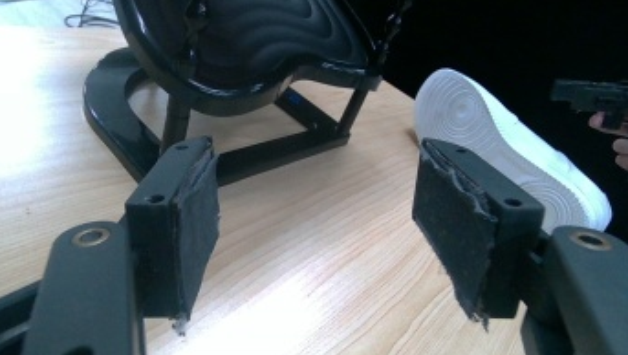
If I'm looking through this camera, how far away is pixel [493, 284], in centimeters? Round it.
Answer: 8 centimeters
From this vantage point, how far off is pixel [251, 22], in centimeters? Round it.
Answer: 34 centimeters
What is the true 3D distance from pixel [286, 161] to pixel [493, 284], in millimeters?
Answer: 336 millimeters
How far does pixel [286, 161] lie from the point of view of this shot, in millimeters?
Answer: 411 millimeters
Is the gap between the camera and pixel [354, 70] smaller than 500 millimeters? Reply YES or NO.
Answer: YES
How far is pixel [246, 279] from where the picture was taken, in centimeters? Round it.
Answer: 28 centimeters
